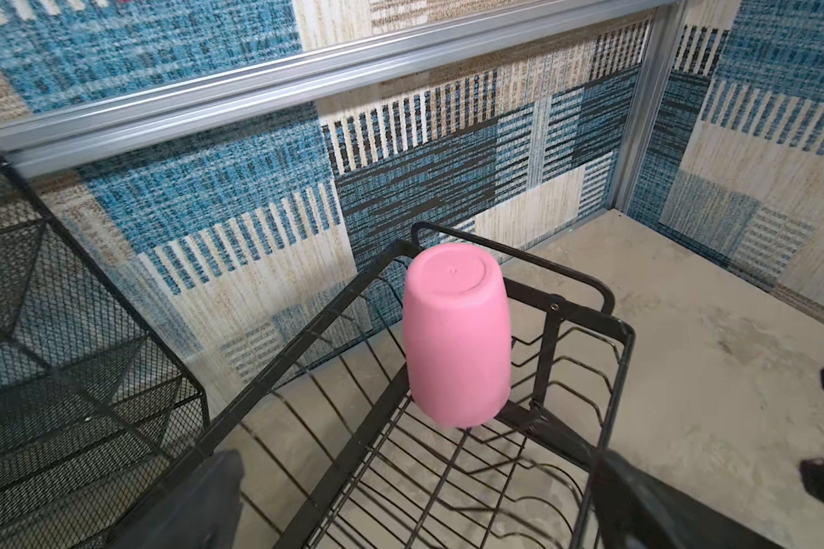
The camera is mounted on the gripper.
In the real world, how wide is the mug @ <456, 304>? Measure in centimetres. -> ~6.6 centimetres
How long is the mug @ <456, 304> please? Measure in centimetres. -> ~11.9 centimetres
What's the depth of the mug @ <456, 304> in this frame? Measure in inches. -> ~8.1 inches
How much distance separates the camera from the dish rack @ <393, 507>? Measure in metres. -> ~0.402 metres
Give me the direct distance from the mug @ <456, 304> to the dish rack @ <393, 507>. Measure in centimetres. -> ~30.4 centimetres
